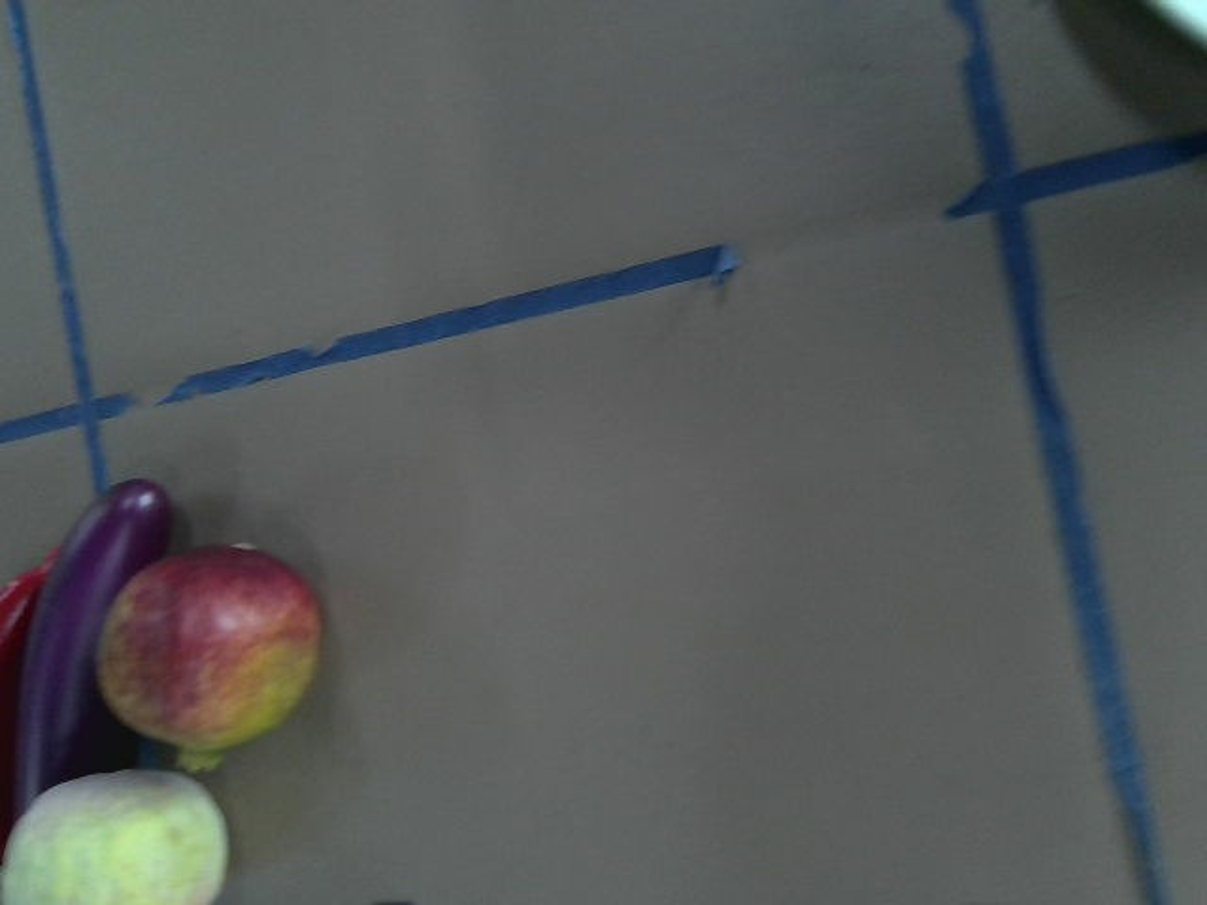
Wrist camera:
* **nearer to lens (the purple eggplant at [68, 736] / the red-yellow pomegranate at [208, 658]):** red-yellow pomegranate
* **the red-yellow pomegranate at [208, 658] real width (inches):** 3.0
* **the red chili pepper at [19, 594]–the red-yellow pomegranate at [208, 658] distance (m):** 0.163
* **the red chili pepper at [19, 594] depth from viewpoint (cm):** 40.2
